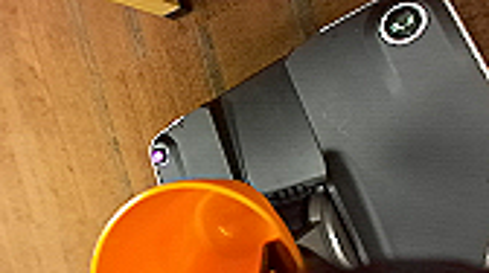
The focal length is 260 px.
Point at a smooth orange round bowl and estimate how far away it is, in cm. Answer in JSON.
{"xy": [196, 225], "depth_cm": 17.0}
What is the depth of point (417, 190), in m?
0.37
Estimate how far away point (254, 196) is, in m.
0.14
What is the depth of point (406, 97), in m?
0.37
